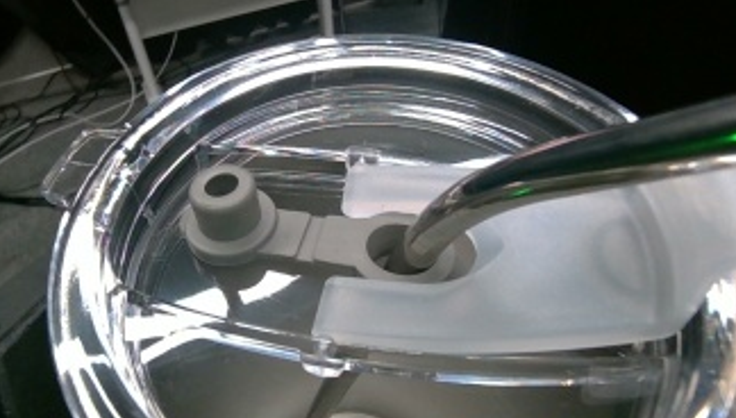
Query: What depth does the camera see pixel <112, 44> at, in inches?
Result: 73.7
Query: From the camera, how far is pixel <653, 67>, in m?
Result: 1.149
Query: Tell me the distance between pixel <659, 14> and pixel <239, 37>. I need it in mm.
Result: 1698
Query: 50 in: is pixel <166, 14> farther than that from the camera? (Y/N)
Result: Y
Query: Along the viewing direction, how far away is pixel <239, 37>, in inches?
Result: 87.8
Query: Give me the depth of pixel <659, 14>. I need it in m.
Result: 1.092
